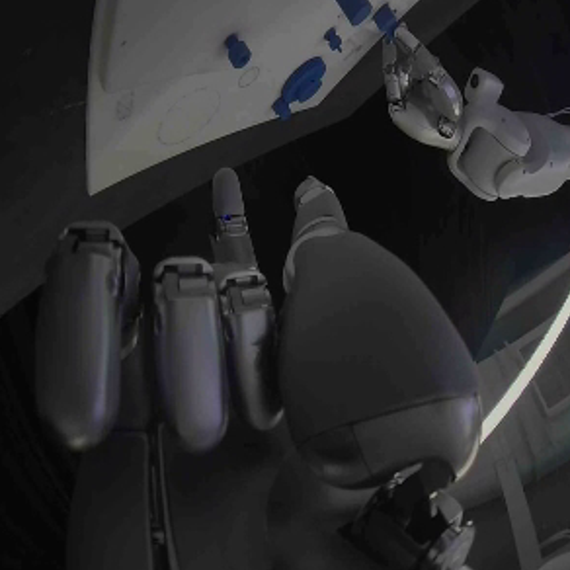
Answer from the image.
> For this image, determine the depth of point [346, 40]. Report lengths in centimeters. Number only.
24.8
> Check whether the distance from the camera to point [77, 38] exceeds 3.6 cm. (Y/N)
Y
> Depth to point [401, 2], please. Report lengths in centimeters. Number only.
22.1
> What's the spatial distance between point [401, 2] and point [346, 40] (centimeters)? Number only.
8.3
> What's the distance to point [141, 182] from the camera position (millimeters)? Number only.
236
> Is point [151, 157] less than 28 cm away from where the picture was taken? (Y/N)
Y
